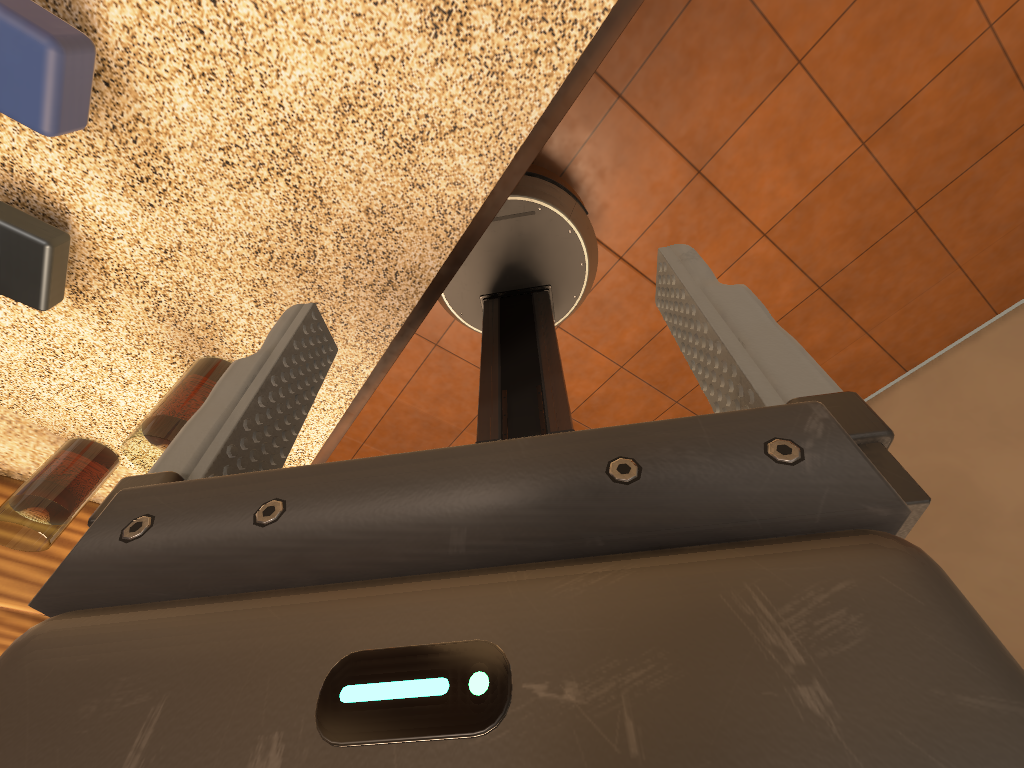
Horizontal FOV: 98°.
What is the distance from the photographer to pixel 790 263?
1.672 metres

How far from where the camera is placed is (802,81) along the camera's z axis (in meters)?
1.311

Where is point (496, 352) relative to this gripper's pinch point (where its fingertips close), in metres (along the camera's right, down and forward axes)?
(-0.033, -0.057, 1.049)

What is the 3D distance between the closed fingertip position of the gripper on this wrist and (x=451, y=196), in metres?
0.485

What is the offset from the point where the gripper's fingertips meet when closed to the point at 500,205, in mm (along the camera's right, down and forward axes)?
(-8, -222, 477)

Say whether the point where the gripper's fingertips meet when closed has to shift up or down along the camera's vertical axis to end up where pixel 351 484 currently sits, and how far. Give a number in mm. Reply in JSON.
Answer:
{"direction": "down", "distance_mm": 42}

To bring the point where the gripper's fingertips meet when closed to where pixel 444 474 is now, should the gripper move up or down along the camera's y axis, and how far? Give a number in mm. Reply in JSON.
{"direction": "down", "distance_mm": 40}

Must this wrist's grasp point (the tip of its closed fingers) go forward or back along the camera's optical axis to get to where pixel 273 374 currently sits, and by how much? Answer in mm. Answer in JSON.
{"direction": "back", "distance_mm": 30}

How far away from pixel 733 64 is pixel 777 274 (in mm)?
748

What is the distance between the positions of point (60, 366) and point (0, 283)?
203 mm

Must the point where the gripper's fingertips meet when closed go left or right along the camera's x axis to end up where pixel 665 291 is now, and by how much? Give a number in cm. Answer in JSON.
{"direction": "right", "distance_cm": 5.4}

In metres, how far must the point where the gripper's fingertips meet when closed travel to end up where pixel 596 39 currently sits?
0.526

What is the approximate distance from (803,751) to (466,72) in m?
0.598

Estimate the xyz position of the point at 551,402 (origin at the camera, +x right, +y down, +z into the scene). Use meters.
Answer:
(0.089, 0.042, 1.014)

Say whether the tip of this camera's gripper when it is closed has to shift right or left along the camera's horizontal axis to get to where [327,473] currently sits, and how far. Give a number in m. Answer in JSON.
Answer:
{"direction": "left", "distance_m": 0.020}

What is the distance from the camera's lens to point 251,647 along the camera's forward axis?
0.049 metres

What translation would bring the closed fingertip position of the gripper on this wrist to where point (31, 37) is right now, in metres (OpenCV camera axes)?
(-0.419, -0.281, 0.249)

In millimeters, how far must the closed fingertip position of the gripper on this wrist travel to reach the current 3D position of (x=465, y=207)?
487

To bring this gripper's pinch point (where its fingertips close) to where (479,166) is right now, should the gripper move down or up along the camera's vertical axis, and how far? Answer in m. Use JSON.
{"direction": "up", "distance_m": 0.243}

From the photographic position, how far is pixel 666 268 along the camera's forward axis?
0.133 metres
